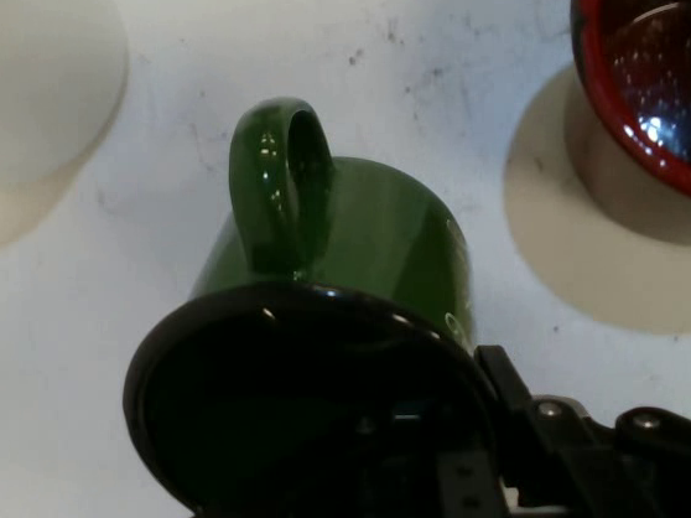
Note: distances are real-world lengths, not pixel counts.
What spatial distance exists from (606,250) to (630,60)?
2.48 inches

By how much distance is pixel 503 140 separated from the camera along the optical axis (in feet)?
0.853

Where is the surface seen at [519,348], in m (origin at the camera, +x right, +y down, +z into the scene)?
(0.058, 0.030, 0.251)

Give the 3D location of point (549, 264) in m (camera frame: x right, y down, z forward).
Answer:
(0.068, 0.002, 0.252)

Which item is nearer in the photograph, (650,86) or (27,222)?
(650,86)

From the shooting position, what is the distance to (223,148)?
28.1 centimetres

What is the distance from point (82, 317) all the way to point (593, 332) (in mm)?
185

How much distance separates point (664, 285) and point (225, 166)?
15.8 centimetres

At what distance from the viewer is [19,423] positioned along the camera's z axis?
28.5cm

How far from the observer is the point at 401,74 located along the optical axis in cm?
27.0

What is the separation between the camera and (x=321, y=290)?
0.439ft

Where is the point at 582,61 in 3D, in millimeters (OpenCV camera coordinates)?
(51, -43, 164)

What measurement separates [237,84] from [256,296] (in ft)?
0.554

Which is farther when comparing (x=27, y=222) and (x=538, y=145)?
(x=27, y=222)

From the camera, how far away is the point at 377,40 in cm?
27.3

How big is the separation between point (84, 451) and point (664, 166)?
0.727 feet

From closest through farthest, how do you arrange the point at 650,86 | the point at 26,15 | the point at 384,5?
the point at 26,15
the point at 650,86
the point at 384,5

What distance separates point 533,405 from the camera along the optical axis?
145 millimetres

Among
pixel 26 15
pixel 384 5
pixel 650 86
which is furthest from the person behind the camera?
pixel 384 5

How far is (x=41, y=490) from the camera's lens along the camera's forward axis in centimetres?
28.0

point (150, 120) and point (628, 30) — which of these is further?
point (150, 120)

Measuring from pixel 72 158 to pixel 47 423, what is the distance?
0.101m

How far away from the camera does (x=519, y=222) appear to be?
10.06 inches
